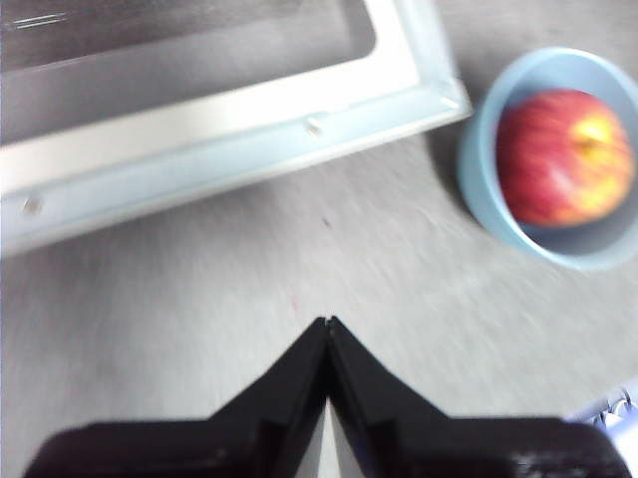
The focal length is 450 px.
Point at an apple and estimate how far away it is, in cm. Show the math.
Pixel: (565, 163)
Opposite edges: (547, 91), (580, 223)
Size in the image = sqrt((580 - 547)**2 + (223 - 91)**2) = 136 px
Physical size ~ 7.5 cm
Distance from the camera = focal length * physical size / size in the image = 450 * 7.5 / 136 = 24.8 cm
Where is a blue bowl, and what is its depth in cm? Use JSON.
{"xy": [599, 244], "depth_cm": 25.5}
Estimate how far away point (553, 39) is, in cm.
31.4
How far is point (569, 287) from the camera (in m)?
0.303
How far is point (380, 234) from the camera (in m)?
0.267
